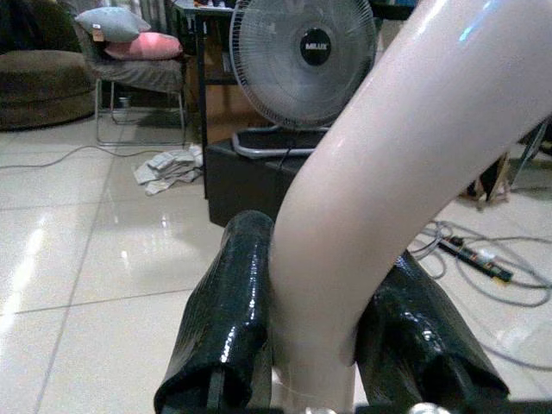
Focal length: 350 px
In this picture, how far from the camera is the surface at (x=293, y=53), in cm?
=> Roughly 87.8 cm from the viewpoint.
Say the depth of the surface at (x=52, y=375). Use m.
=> 0.721 m.
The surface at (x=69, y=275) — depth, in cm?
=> 93.4 cm or so.
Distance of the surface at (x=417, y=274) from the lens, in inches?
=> I'd estimate 2.6 in.
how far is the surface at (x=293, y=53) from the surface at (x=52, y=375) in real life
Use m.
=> It comes to 0.902 m.
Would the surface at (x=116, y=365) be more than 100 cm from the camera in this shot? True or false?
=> False.
